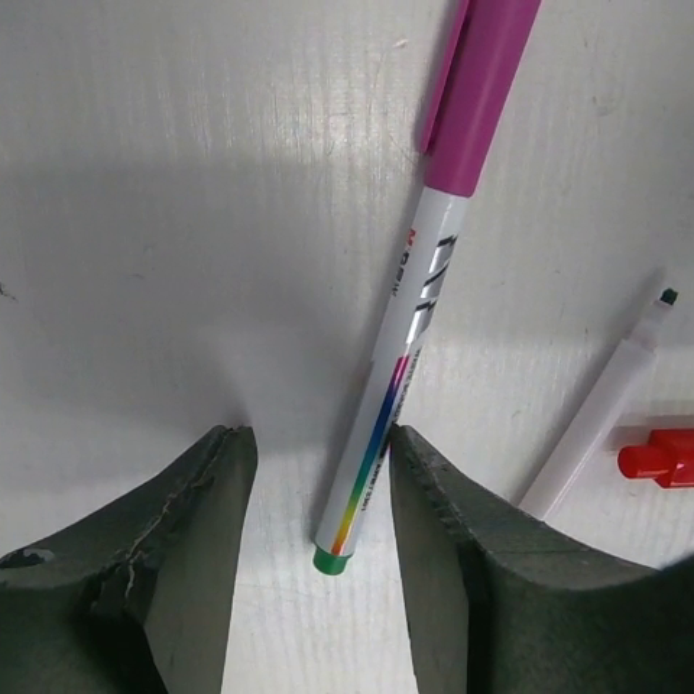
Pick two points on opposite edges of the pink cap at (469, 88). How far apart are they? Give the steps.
Real size ≈ 1.4 cm
Opposite edges: (439, 78), (504, 101)
Size in pixels = √((504 − 439)² + (101 − 78)²) = 69 px
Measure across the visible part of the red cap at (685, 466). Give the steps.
Real size ≈ 1.5 cm
Opposite edges: (684, 430), (686, 487)
Size in pixels = √((686 − 684)² + (487 − 430)²) = 57 px
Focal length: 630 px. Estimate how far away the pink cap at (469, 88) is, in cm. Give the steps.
Distance = focal length × real size ÷ size in pixels = 630 × 1.4 ÷ 69 = 12.8 cm
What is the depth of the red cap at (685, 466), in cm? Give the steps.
Distance = focal length × real size ÷ size in pixels = 630 × 1.5 ÷ 57 = 16.6 cm
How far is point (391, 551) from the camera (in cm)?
17.5
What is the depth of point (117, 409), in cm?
14.3
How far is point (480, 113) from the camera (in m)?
0.12
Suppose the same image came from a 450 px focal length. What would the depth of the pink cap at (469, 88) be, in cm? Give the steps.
Distance = focal length × real size ÷ size in pixels = 450 × 1.4 ÷ 69 = 9.1 cm
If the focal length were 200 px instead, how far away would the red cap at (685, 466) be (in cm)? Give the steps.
Distance = focal length × real size ÷ size in pixels = 200 × 1.5 ÷ 57 = 5.3 cm
